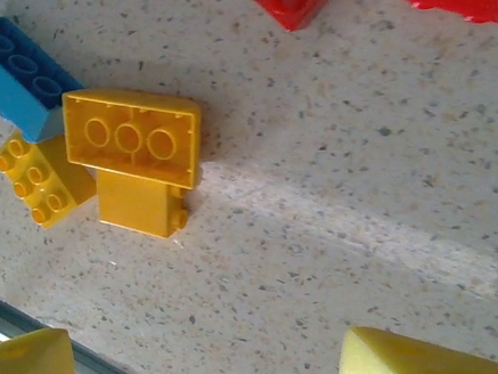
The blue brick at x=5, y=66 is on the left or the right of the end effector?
Left
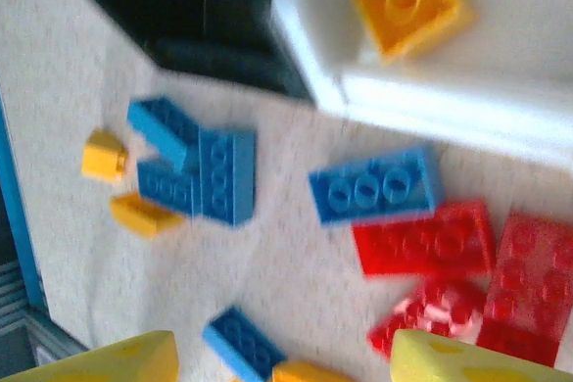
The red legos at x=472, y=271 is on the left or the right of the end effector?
Right
